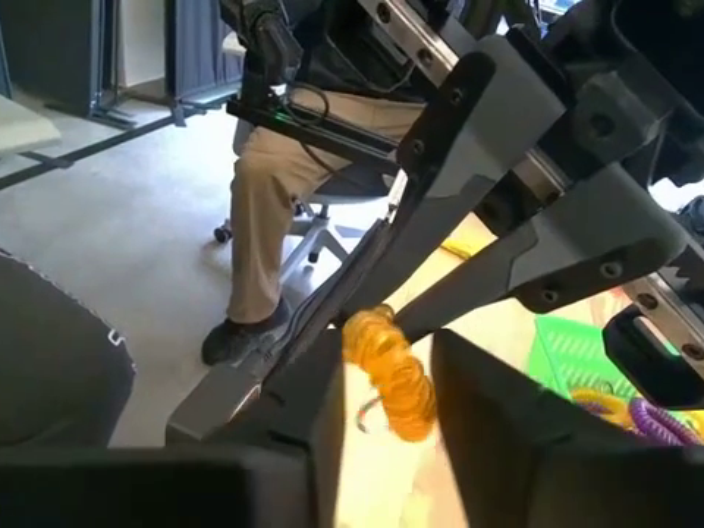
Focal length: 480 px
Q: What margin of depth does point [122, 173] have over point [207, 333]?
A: 0.61 m.
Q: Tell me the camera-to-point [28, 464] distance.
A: 0.03 m.
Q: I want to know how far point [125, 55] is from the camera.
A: 2.58 m.
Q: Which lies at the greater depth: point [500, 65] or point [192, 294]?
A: Point [192, 294].
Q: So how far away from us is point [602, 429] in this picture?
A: 0.06 m.
